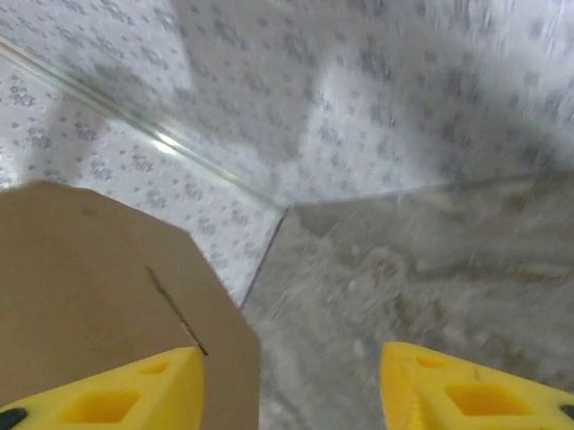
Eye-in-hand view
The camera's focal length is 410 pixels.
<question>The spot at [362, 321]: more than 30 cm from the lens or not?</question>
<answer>Yes.</answer>
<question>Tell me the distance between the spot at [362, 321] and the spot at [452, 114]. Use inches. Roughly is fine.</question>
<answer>12 in.</answer>
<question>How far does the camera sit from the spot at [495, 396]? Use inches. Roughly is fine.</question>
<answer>3 in.</answer>
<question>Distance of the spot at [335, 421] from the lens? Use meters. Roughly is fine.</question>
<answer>0.54 m.</answer>
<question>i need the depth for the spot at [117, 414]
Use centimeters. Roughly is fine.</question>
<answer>7 cm.</answer>
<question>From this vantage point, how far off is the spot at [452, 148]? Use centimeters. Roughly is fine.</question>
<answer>49 cm.</answer>
